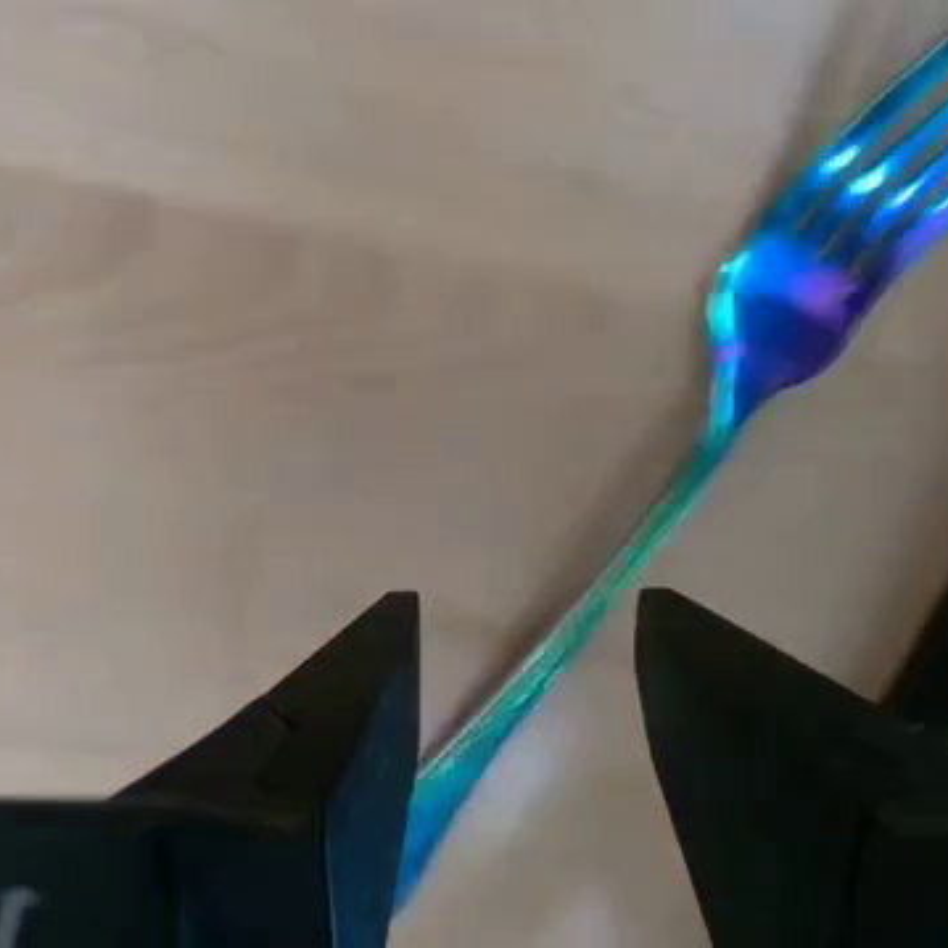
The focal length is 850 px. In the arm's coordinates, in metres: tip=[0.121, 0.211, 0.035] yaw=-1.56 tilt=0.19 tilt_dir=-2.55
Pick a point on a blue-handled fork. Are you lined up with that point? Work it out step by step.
Blue-handled fork: at (796, 289)
Spot straight below the gripper: (481, 471)
Error right in the image ≈ 0.047 m
Error up in the image ≈ 0.031 m
Image right, in the arm's axes = (cos(yaw), sin(yaw)) = (cos(-1.56), sin(-1.56)) = (0.011, -1.000)
Image up, in the arm's axes = (-sin(yaw), cos(yaw)) = (1.000, 0.011)
Move = error right × image right + error up × image up = 0.047 × (0.011, -1.000) + 0.031 × (1.000, 0.011) = (0.032, -0.047) m
New position = tip + move = (0.121, 0.211) + (0.032, -0.047) = (0.153, 0.164) m
Length of the move = √(0.032² + (-0.047)²) = 0.057 m
Lined up (within 0.02 m)? 0.057 ≥ 0.02, so no
